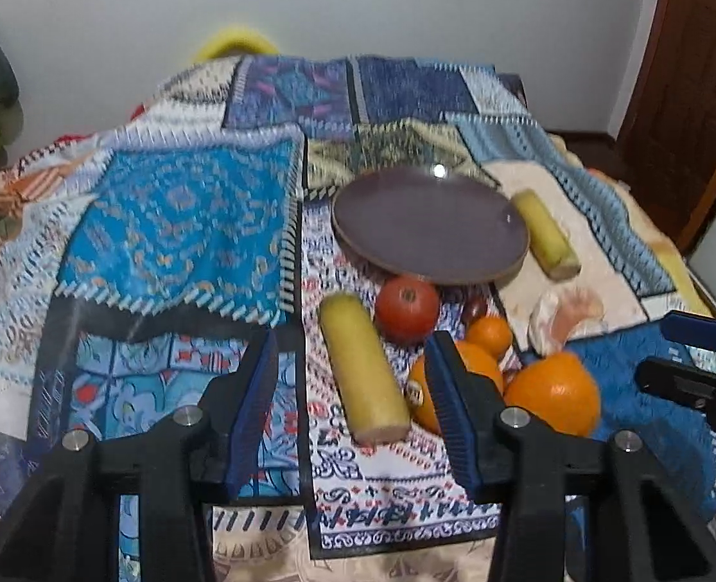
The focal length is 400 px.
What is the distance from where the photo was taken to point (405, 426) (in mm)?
225

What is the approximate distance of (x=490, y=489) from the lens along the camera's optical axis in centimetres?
6.6

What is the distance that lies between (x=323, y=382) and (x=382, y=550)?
0.400 ft

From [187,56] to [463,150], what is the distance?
3.674 feet

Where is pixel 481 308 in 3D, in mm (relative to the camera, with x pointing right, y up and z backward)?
(99, -16, -308)

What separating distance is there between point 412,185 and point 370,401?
26.7 cm

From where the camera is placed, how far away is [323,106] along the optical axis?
22.32 inches

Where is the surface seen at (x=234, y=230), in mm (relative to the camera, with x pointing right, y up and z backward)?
(-117, 55, -359)

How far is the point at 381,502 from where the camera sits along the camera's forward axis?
0.199 metres

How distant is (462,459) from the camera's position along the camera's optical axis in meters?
0.077

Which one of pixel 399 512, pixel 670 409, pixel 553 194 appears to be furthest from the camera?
pixel 553 194

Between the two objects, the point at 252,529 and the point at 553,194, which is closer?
the point at 252,529

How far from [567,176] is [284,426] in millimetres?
475

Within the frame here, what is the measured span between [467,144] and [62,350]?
56.1 centimetres

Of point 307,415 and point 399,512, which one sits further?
point 307,415

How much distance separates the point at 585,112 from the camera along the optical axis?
1.801 metres

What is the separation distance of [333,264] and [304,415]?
0.139 m

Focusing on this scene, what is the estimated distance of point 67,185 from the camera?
1.207 ft

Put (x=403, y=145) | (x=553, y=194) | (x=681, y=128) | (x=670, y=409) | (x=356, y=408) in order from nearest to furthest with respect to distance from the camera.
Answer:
(x=356, y=408)
(x=670, y=409)
(x=553, y=194)
(x=403, y=145)
(x=681, y=128)

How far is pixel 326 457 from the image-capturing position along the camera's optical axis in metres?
0.224

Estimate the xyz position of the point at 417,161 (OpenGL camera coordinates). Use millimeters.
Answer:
(81, 171, -503)

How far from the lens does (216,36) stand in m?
1.086

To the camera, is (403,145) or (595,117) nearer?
(403,145)
